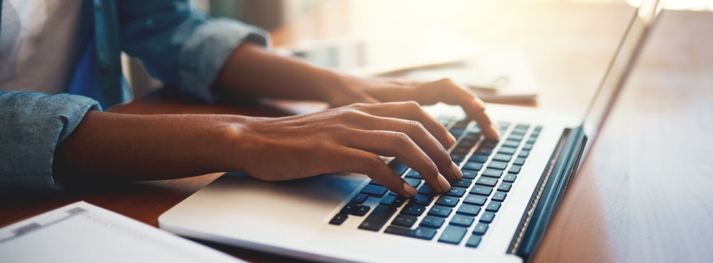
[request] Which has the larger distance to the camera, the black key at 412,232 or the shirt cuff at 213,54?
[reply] Out of the black key at 412,232 and the shirt cuff at 213,54, the one further from the camera is the shirt cuff.
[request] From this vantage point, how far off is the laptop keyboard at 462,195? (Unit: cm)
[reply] The camera sees the laptop keyboard at 462,195 at a depth of 46.9 cm.
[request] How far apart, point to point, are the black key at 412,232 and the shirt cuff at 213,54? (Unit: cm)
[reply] The black key at 412,232 and the shirt cuff at 213,54 are 40.5 cm apart.
